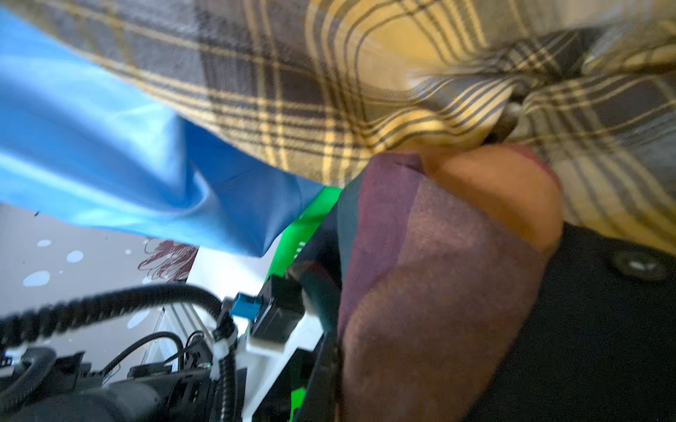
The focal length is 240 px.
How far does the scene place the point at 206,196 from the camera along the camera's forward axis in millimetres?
150

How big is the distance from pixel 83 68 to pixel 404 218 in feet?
0.558

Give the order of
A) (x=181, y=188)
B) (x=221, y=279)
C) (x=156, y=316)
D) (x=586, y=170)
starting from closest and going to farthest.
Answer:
1. (x=586, y=170)
2. (x=181, y=188)
3. (x=221, y=279)
4. (x=156, y=316)

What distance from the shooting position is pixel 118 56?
3.63 inches

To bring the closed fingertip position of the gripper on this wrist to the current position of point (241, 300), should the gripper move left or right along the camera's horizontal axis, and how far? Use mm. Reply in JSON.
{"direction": "left", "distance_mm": 72}

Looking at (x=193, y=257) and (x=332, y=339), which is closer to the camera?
(x=332, y=339)

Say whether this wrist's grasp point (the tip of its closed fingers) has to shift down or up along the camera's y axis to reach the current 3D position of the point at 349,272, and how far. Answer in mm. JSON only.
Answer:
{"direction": "up", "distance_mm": 25}

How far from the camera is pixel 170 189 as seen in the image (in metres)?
0.147

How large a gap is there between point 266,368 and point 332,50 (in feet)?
0.662

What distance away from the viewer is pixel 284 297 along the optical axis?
16.1cm

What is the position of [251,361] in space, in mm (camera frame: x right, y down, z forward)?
(-65, 105, 174)

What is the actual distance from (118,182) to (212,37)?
0.099m

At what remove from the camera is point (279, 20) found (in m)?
0.110

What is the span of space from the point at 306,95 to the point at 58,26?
0.294 feet

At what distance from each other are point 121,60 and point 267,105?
5.6 cm

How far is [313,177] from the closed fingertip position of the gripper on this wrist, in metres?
0.091

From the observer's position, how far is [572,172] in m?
0.125

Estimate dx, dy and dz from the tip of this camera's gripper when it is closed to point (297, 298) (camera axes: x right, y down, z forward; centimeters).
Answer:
(-3.0, 0.7, 6.9)

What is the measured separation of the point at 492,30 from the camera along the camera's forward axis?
12.6 centimetres

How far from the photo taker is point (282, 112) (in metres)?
0.119

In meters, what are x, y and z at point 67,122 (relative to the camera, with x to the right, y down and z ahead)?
(-0.144, -0.042, 0.126)

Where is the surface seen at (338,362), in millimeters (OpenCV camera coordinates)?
(0, 47, 78)

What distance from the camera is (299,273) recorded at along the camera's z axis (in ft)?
0.589

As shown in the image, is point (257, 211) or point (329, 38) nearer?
point (329, 38)

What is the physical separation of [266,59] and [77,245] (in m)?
0.659

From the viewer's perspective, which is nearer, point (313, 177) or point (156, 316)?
point (313, 177)

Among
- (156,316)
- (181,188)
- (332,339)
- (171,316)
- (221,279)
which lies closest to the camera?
(332,339)
